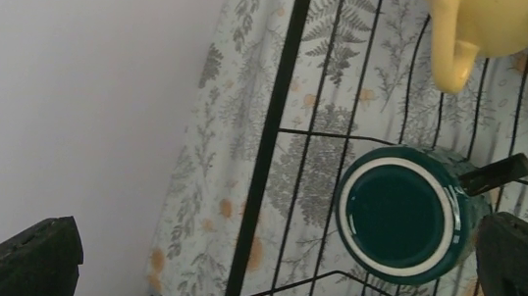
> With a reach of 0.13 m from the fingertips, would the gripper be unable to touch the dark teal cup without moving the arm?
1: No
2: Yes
2: Yes
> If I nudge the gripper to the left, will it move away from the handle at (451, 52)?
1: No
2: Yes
2: Yes
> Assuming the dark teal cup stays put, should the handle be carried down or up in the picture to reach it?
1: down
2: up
1: down
